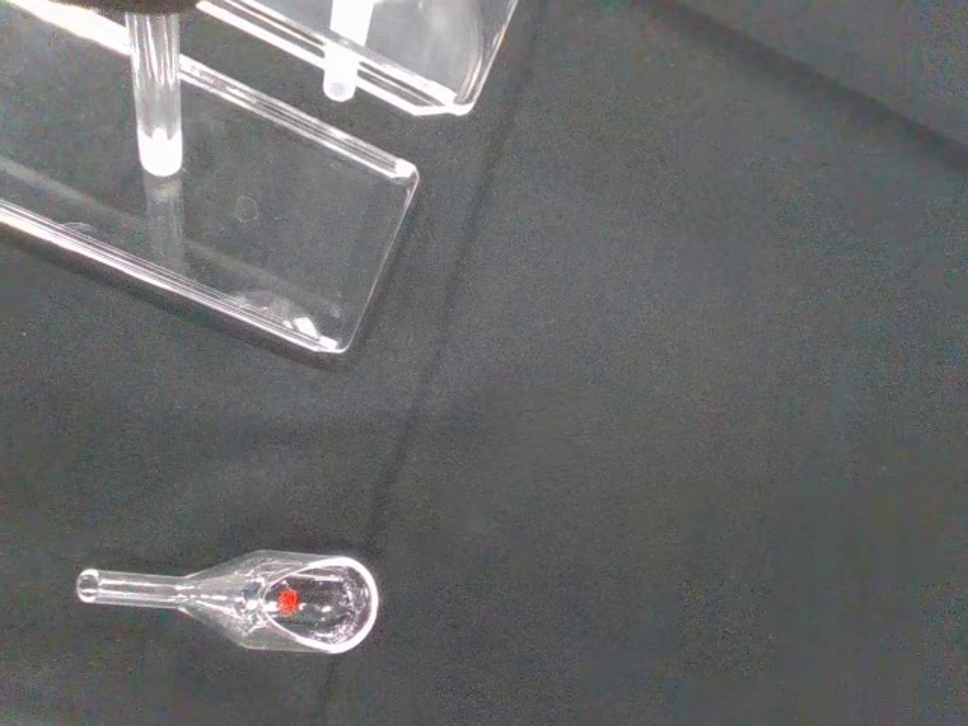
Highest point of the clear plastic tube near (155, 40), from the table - 101 millimetres
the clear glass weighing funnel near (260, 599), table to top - 26 millimetres
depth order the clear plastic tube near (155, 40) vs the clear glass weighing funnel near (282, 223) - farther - The clear glass weighing funnel
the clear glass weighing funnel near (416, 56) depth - 225 millimetres
